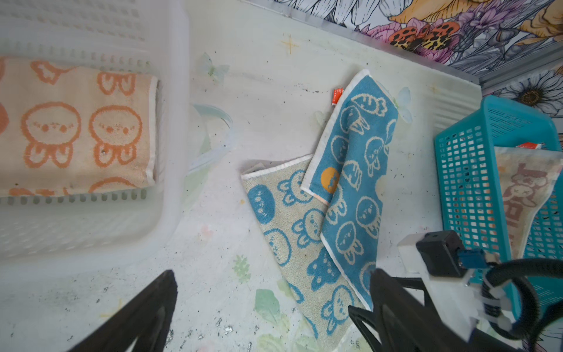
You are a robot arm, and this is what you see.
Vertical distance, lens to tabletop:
11.2in.
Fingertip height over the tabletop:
7.4in.
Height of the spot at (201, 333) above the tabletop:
0.0in.
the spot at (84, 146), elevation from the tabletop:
0.9in.
